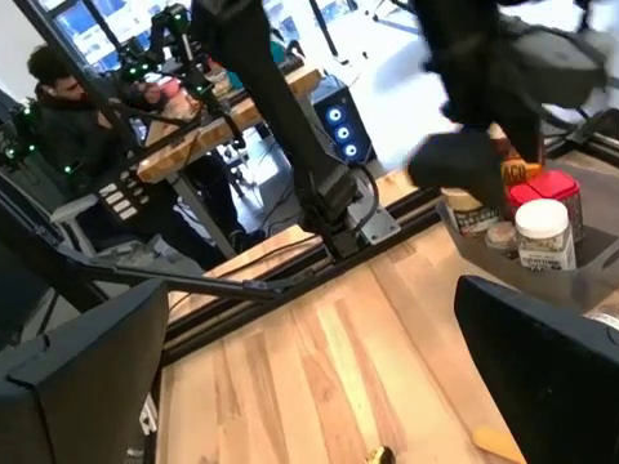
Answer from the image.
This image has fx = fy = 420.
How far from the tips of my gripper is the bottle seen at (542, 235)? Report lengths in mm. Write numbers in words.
Three hundred eighty-seven millimetres.
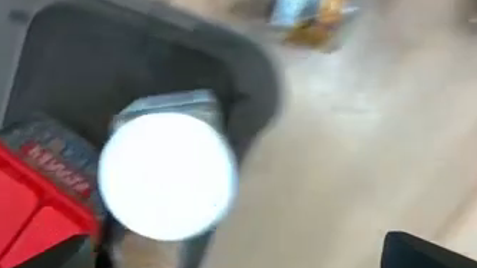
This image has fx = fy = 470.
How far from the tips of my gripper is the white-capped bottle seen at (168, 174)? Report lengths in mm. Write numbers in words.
Fifty-three millimetres.
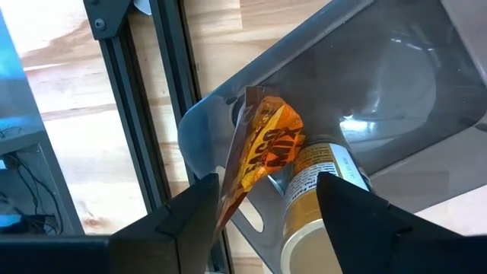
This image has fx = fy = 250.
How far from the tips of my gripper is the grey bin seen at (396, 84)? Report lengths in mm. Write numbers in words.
One hundred forty-six millimetres.
